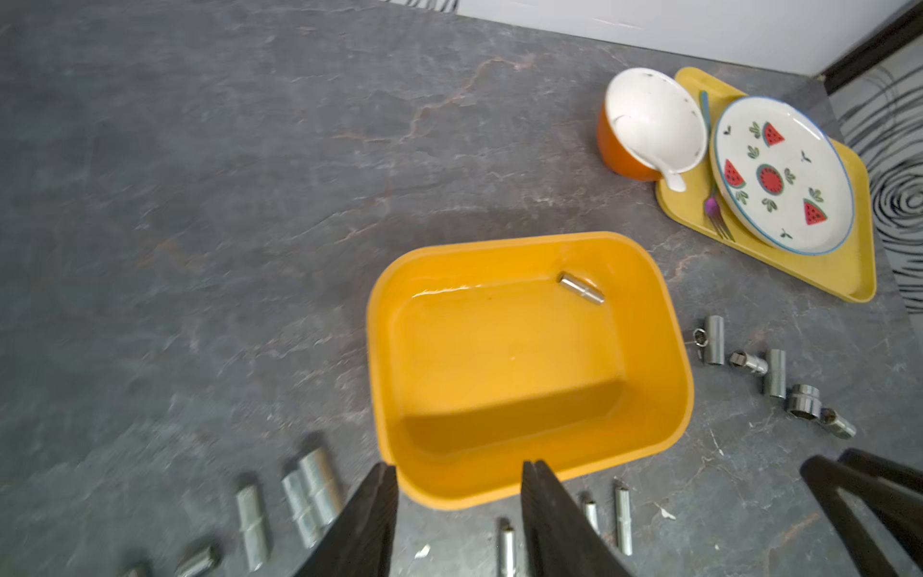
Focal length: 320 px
**Horizontally speaking, is the silver socket at [803, 405] between the thin socket at [568, 281] and the left edge of the image?
a. yes
b. no**
b.

**If the wrist camera rolled 180 degrees about its lens axis, on which side of the thin socket at [568, 281] would the silver socket at [803, 405] appear, left or right?
a. right
b. left**
b.

